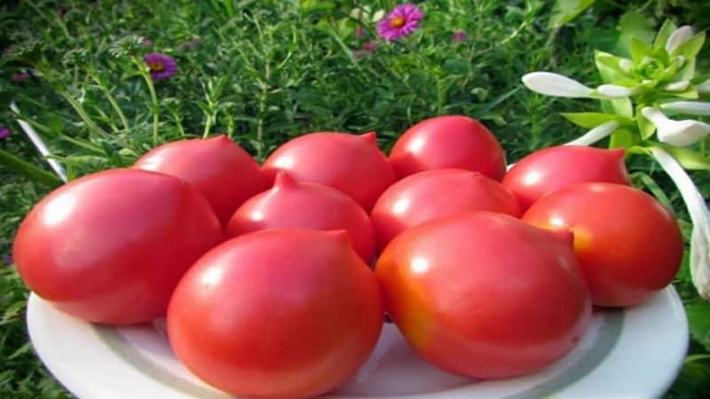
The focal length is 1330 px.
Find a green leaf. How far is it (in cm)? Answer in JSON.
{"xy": [589, 119], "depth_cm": 63.7}
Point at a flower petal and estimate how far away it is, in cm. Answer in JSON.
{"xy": [555, 85], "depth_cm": 62.4}
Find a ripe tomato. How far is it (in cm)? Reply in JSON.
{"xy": [485, 293], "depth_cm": 46.2}
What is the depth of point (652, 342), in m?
0.486
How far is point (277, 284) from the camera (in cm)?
45.2
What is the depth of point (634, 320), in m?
0.501
